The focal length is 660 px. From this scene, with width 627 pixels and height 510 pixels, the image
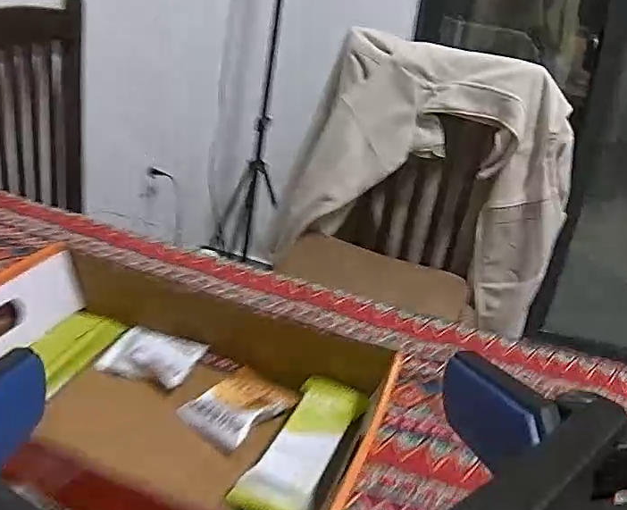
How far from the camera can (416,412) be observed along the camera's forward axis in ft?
1.850

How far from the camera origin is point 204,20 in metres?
1.705

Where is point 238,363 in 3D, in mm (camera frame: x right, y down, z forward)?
(-63, 95, 567)

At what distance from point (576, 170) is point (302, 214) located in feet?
3.408

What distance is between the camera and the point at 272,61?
6.108 ft

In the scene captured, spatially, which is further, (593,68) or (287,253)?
(593,68)

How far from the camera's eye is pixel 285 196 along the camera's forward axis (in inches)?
56.65

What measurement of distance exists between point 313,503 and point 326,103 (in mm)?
1059

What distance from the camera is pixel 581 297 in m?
2.153

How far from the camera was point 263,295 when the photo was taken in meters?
0.710

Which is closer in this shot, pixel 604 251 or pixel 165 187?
pixel 165 187

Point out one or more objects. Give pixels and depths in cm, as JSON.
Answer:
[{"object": "orange cracker packet", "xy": [241, 405], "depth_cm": 51.3}, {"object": "open orange cardboard box", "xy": [362, 437], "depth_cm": 43.2}, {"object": "silver packet", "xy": [156, 352], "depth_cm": 55.0}]

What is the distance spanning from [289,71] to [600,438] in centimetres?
189.0

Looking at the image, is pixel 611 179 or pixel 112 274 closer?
pixel 112 274

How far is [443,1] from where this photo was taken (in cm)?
189.9

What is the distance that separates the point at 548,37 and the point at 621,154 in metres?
0.445

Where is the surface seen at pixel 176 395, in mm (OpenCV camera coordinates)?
(-111, 117, 530)

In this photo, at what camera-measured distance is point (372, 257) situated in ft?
4.470
